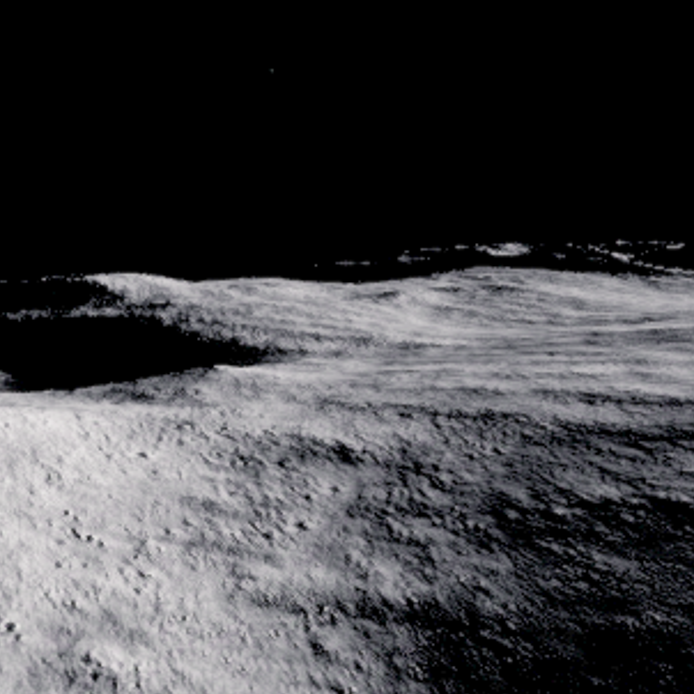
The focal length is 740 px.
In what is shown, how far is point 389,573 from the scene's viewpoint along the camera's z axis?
50407 mm

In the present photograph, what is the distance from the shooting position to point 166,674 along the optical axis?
129ft

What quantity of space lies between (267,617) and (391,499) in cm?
1966

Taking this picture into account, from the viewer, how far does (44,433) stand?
70.3 metres

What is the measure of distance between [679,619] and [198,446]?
160 feet

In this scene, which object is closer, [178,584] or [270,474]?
[178,584]

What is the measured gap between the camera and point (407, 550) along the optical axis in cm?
5342

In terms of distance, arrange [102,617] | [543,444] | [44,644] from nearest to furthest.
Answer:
[44,644] < [102,617] < [543,444]

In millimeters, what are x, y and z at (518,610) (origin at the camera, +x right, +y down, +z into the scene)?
(11075, 17087, 44907)

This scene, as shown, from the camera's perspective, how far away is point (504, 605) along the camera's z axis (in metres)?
45.5

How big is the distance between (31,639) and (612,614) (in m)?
33.1

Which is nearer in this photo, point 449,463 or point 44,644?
point 44,644

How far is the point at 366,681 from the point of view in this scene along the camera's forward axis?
39.6 meters

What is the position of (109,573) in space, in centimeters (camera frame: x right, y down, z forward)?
(-1484, 1482, 4826)

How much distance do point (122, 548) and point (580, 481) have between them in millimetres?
37862

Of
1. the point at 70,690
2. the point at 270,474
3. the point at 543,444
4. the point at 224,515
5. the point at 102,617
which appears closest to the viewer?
the point at 70,690

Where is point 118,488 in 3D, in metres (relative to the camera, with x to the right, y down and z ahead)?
(-18.05, 11.92, 61.58)

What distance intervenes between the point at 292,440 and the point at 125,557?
30207 mm

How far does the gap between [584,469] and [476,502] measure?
1222 cm

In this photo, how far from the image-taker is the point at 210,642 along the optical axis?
42.3m

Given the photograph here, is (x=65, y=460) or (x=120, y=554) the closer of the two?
(x=120, y=554)

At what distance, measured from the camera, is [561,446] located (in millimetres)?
72502

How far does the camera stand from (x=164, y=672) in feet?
129
